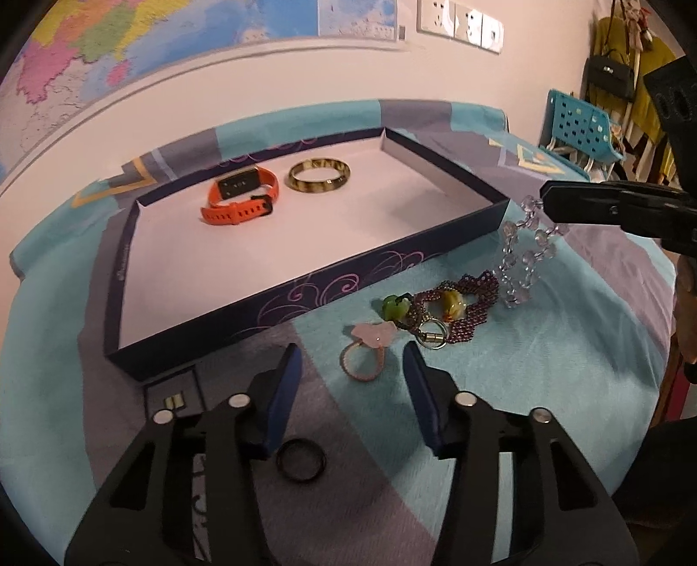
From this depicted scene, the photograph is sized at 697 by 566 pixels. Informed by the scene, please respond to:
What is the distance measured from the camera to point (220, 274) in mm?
168

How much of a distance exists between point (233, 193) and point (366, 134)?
16.8cm

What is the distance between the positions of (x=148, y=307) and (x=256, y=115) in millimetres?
294

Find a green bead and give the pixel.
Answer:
(394, 305)

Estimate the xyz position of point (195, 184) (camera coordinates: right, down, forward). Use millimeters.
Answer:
(-157, -97, 224)

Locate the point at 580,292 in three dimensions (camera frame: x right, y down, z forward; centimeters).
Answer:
(18.9, 0.9, 16.0)

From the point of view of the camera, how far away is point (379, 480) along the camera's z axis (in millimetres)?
93

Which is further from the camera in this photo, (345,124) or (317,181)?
(345,124)

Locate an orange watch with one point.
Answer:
(241, 196)

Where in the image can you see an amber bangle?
[319, 175]

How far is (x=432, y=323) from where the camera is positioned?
0.148 m

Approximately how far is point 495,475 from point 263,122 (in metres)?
0.401

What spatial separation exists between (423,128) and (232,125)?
12.90 inches

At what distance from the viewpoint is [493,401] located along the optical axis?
115mm

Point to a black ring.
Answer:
(302, 458)

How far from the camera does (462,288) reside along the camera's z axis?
0.538ft

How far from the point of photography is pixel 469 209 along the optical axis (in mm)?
223

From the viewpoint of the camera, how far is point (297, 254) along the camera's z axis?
18.1 centimetres

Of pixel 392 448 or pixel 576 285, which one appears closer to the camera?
pixel 392 448

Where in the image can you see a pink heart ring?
(365, 348)

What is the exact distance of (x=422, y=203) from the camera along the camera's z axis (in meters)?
0.226

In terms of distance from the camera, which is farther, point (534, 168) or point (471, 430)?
point (534, 168)

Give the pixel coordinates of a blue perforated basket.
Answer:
(574, 117)
